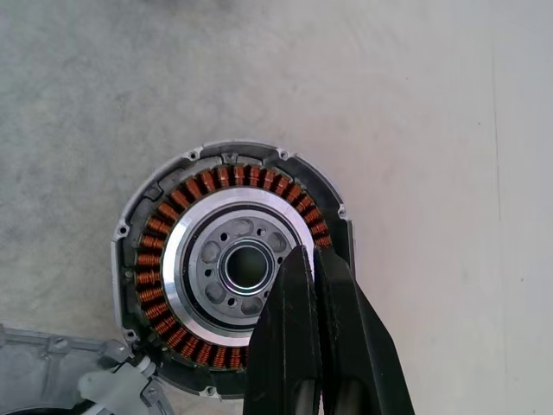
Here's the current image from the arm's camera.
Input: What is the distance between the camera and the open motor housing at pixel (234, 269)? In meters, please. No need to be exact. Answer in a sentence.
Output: Seen from the camera, the open motor housing at pixel (234, 269) lies at a depth of 0.11 m.
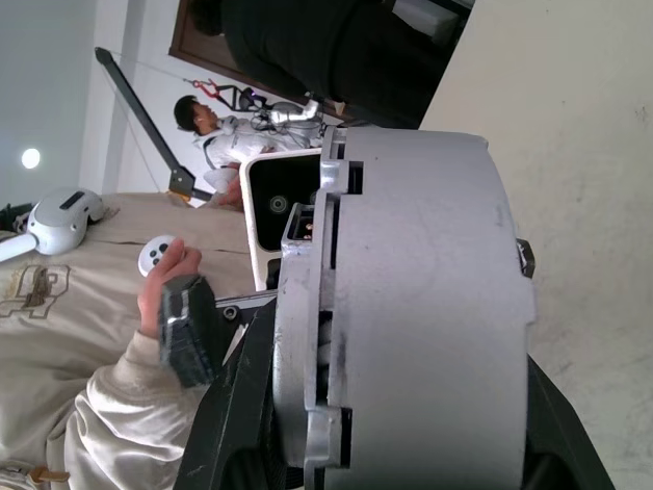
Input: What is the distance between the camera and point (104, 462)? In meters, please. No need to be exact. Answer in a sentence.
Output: Seen from the camera, point (104, 462) lies at a depth of 0.44 m.
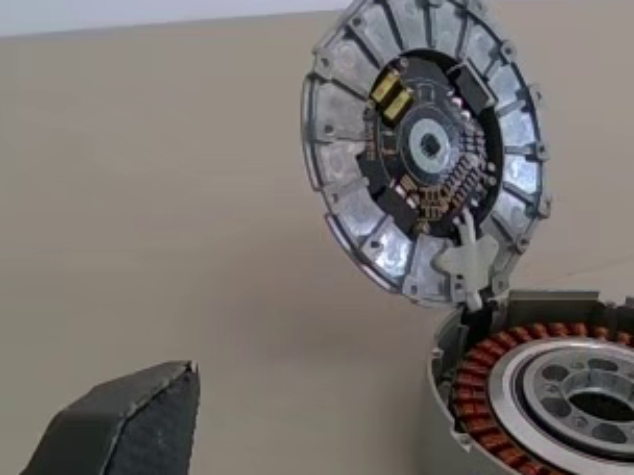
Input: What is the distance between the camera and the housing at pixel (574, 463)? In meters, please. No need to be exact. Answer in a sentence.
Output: Seen from the camera, the housing at pixel (574, 463) lies at a depth of 0.20 m.
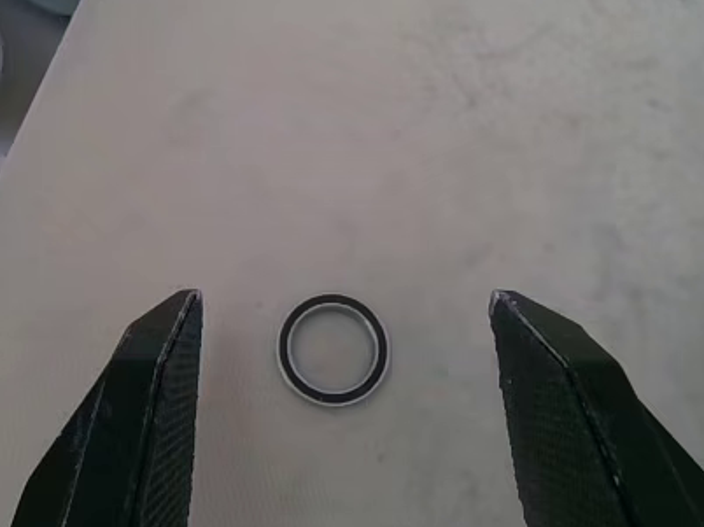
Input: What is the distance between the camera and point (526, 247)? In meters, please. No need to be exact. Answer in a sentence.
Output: Seen from the camera, point (526, 247) lies at a depth of 0.14 m.
